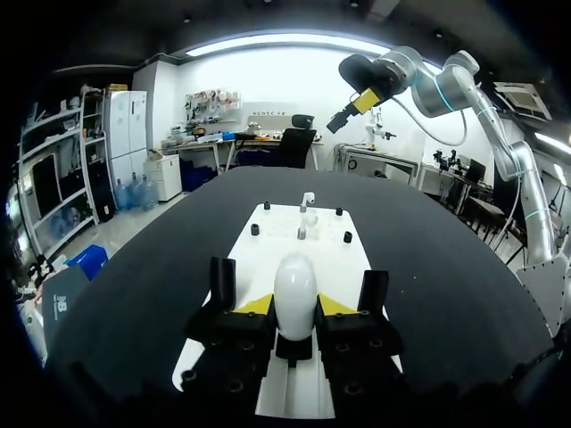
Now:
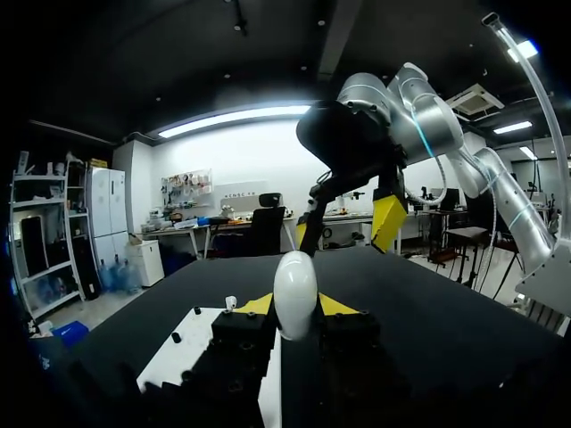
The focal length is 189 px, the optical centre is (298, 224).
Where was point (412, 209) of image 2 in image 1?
[438, 167]
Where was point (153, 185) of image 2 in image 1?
[177, 101]
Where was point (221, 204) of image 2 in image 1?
[248, 121]
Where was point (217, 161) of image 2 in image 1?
[248, 79]
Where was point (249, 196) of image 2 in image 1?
[278, 116]
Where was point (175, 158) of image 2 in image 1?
[202, 75]
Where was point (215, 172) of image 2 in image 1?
[244, 91]
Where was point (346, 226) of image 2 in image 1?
[371, 162]
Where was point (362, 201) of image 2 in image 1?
[392, 143]
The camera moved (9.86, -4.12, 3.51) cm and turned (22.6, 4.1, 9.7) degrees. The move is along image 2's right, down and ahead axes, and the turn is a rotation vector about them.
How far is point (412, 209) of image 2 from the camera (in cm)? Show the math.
Match in image 1: (438, 167)
Lens distortion: too large to triangulate
Depth by eye ≈ 262.8 cm
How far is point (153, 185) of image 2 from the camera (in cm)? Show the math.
Match in image 1: (177, 101)
Lens distortion: too large to triangulate
Depth by eye ≈ 292.1 cm
